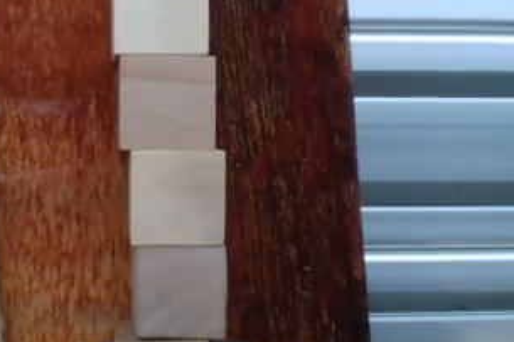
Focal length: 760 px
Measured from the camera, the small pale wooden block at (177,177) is 9 inches away.
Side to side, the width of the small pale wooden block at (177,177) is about 1 inch.
